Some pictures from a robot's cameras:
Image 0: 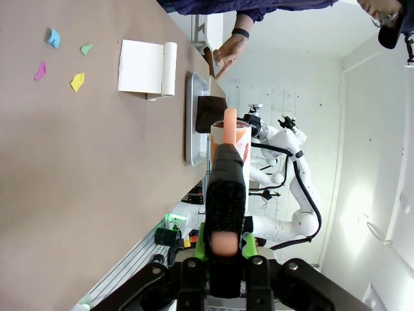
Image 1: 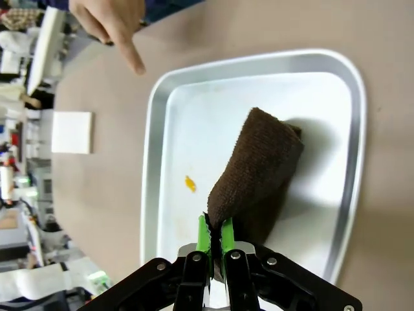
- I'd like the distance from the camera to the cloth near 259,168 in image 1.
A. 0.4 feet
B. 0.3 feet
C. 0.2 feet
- A
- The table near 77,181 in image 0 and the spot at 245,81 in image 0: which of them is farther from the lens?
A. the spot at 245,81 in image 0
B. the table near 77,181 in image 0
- A
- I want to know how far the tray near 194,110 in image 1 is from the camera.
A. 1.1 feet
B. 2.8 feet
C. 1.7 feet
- A
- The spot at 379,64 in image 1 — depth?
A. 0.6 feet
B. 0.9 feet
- A
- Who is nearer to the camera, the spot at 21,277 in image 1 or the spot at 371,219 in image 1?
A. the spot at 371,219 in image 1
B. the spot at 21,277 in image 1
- A
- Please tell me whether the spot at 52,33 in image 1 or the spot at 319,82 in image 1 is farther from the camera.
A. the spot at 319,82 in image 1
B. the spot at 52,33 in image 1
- B
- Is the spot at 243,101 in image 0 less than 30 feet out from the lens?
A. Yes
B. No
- A
